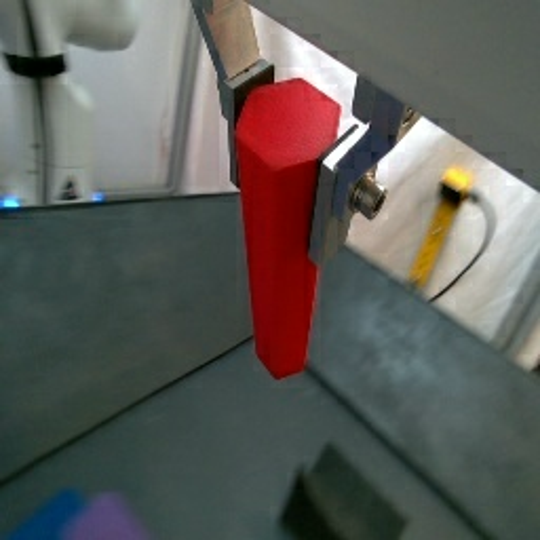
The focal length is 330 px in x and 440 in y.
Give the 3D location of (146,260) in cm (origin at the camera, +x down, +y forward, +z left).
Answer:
(-1.3, 48.4, 17.2)

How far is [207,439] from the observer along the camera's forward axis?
17.49 inches

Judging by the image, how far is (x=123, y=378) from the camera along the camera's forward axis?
43.5cm

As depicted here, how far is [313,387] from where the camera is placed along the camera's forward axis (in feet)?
1.927

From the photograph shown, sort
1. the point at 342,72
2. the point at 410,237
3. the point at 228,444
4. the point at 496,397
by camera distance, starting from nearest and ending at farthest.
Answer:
the point at 228,444 → the point at 496,397 → the point at 410,237 → the point at 342,72

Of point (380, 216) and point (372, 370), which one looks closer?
point (372, 370)

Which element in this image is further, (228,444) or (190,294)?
(190,294)

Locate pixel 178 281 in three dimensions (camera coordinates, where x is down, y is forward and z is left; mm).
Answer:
(11, 519, 134)

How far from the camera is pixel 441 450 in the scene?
0.511 metres

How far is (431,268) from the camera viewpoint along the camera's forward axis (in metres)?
0.650

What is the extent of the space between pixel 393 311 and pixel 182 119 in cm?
73.9

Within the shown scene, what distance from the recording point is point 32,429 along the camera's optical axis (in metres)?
0.354

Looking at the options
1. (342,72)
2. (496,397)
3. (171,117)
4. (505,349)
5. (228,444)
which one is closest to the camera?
(228,444)

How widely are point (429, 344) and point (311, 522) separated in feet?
1.100

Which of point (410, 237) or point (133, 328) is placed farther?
point (410, 237)

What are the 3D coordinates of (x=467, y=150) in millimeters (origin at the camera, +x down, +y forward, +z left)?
(-170, 609, -379)

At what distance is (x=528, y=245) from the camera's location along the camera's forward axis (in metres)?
0.578

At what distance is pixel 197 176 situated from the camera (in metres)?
1.024

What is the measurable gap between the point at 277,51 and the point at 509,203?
0.561 meters

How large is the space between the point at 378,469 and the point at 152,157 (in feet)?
3.001

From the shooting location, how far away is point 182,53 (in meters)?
0.966

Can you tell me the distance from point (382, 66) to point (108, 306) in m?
0.434

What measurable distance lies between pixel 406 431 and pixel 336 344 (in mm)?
155
